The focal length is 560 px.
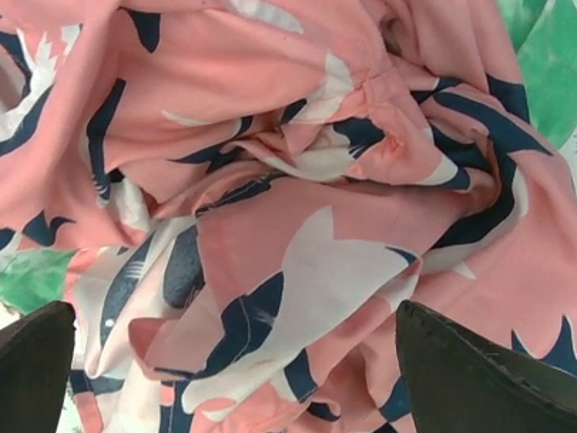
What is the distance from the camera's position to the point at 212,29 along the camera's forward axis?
0.195 m

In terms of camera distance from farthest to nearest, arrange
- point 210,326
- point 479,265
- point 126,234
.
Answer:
point 126,234
point 479,265
point 210,326

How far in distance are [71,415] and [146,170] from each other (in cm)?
27.5

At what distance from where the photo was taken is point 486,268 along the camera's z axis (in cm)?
21.3

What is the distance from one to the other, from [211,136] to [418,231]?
0.090 meters

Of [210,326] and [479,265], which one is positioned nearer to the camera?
[210,326]

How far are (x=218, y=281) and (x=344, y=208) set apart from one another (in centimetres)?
5.5

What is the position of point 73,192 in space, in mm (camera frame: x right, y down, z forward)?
(-90, -10, 227)

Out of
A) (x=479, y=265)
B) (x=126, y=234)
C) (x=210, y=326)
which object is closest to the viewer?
(x=210, y=326)

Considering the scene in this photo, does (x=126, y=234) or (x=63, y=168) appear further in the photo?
(x=126, y=234)

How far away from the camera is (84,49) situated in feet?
0.586

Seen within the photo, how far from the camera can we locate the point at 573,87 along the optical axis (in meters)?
0.279

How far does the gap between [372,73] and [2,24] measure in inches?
6.36

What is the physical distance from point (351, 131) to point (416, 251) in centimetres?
5.1

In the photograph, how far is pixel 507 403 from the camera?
0.092m

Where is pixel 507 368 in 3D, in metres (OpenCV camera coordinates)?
(0.038, 0.026, 0.098)

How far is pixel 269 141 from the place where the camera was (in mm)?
243

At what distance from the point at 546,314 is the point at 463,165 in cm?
6.6

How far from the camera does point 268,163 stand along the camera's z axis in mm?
241

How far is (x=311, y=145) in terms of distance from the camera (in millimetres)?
228

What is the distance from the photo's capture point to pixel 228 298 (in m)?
0.186

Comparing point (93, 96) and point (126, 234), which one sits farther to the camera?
point (126, 234)

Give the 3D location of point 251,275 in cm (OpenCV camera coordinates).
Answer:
(-1.3, 2.1, 19.3)
